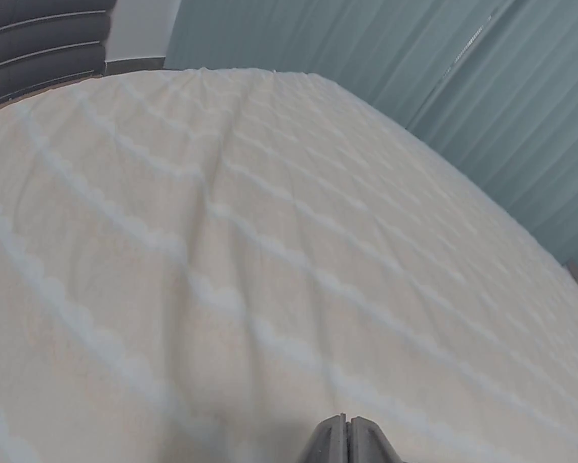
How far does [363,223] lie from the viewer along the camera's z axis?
1.063 feet

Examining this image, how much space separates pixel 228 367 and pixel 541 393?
0.40m

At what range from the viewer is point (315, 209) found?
0.31 m

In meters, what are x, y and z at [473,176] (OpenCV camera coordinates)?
(0.956, -0.340, 1.191)

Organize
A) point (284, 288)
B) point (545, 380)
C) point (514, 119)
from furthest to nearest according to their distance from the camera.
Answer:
point (514, 119) → point (545, 380) → point (284, 288)

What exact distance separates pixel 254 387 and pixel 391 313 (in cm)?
14.7

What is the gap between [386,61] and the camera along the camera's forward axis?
46.94 inches

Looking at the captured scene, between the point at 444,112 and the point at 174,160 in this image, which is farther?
the point at 444,112

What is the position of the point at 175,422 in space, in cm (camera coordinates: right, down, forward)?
(-6.5, 9.4, 11.2)

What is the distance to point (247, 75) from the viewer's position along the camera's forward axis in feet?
1.97

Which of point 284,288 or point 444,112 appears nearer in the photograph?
point 284,288

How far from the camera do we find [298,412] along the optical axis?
5.36 inches

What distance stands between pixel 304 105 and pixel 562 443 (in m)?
0.81

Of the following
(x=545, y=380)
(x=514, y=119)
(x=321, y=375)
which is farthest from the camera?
(x=514, y=119)

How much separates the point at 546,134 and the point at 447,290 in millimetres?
1350

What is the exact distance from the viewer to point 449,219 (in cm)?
46.9

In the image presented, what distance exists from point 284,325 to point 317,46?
1591mm

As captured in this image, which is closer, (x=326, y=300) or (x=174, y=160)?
(x=326, y=300)

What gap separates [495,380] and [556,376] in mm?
217

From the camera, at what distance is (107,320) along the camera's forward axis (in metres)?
0.14

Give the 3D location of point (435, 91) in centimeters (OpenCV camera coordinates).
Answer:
(67.1, -72.3, 112.3)

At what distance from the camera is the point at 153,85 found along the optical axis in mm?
395

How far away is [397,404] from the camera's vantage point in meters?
0.16
